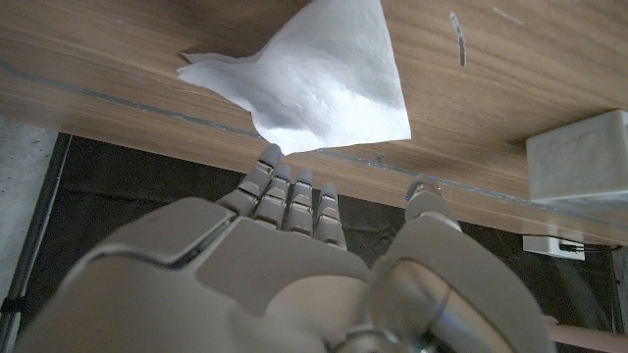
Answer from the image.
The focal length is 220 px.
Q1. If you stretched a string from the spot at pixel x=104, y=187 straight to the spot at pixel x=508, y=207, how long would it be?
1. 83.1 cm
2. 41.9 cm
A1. 1. 83.1 cm

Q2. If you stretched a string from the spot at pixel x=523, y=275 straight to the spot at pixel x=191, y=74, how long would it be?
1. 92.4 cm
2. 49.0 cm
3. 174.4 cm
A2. 1. 92.4 cm

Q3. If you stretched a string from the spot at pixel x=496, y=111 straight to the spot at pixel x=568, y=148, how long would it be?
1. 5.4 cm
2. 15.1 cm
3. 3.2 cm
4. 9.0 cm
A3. 1. 5.4 cm

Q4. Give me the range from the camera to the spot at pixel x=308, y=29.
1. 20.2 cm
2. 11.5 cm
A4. 2. 11.5 cm

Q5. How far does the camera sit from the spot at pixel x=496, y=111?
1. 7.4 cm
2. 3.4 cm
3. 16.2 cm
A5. 3. 16.2 cm

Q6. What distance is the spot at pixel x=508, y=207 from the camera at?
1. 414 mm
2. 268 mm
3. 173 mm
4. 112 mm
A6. 1. 414 mm

